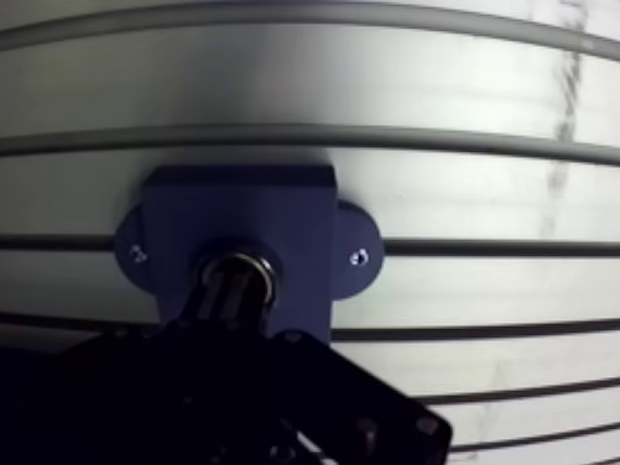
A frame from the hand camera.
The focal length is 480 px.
Let me know the depth of pixel (399, 145). A rough figure will do.
Its depth is about 193 mm.
Let me know the depth of pixel (556, 283). A rough figure will do.
Its depth is about 220 mm.
Let me know the depth of pixel (443, 246). A rough figure will do.
Its depth is about 215 mm.
Let me know the depth of pixel (102, 181). A rough figure will do.
Its depth is about 195 mm.
Let me know the depth of pixel (593, 435). A rough figure will do.
Its depth is about 282 mm.
